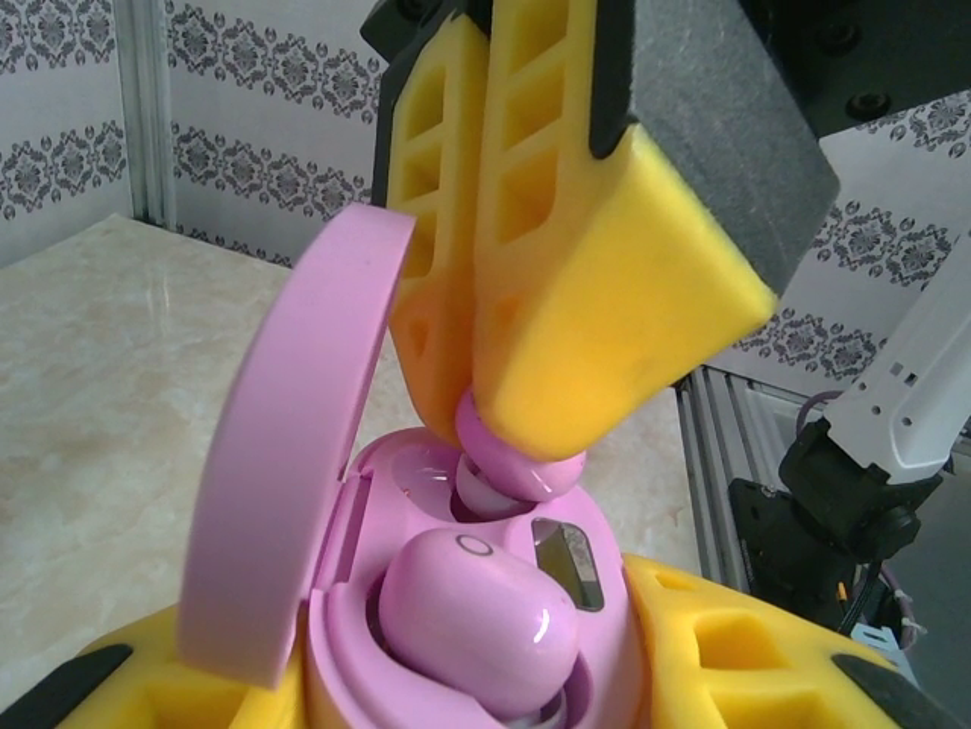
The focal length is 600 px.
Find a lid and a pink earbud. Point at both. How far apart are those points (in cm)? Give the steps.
Lid: pixel (295, 403), depth ≈ 5.4 cm
Pink earbud: pixel (471, 614), depth ≈ 5.8 cm
Gap across the image ≈ 2.6 cm
Depth gap = 5.8 − 5.4 = 0.4 cm
Total distance = √(gap across the image² + depth gap²) = √(2.6² + 0.4²) = 2.6 cm
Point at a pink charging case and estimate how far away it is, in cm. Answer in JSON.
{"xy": [298, 530], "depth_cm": 5.4}
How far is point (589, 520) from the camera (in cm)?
8.6
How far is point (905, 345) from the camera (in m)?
0.368
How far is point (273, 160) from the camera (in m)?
0.728
